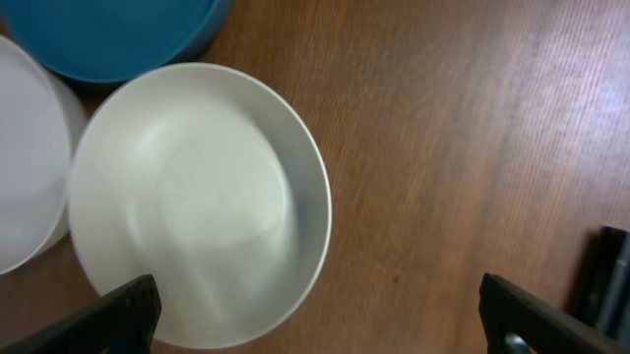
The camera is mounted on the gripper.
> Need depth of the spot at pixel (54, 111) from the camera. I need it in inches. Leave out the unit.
11.6
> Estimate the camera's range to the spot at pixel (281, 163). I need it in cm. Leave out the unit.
25.2
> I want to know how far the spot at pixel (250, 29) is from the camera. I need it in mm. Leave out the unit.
262
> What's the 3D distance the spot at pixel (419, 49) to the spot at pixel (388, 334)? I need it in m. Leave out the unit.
0.222
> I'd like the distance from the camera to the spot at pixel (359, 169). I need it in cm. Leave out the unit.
25.1
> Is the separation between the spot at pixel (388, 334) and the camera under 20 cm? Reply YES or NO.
NO
